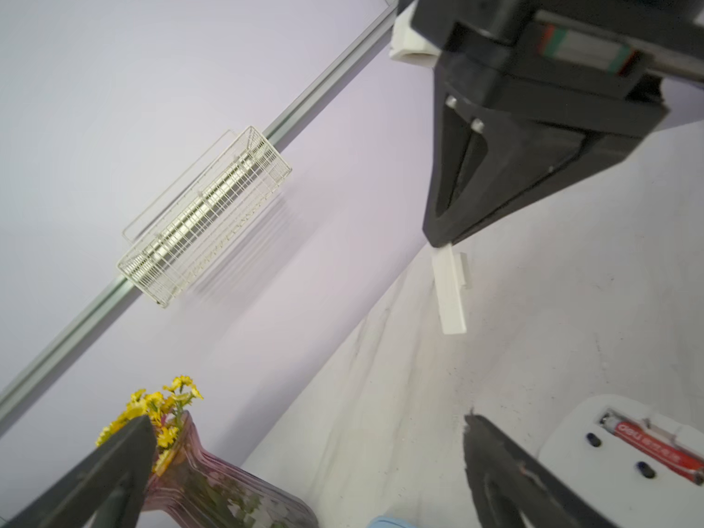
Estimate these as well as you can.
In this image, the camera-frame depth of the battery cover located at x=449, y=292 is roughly 166mm.
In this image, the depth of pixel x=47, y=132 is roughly 462mm.
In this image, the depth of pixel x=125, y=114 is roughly 504mm.
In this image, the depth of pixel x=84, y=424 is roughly 516mm.
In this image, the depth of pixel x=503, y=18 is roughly 78mm.
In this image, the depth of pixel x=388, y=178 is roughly 700mm.
